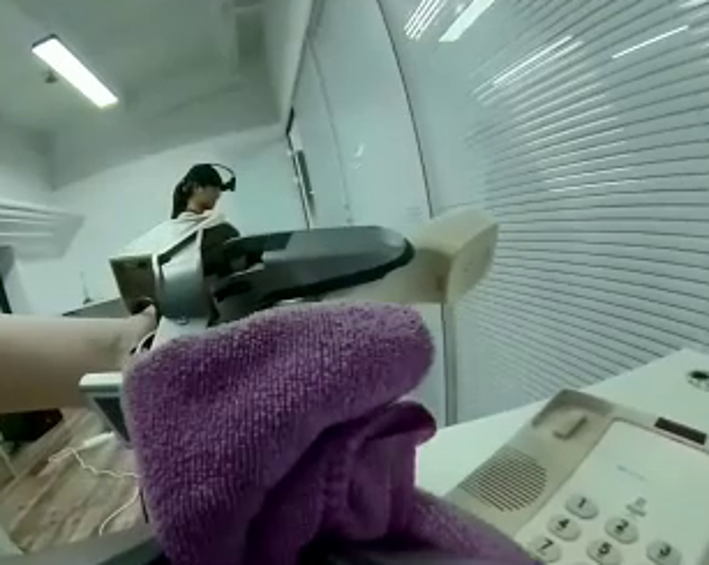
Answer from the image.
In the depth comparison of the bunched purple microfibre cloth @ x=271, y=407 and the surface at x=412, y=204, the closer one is the bunched purple microfibre cloth @ x=271, y=407.
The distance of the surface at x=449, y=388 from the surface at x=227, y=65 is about four hundred fifty-two centimetres.
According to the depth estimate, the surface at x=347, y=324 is nine centimetres from the camera.
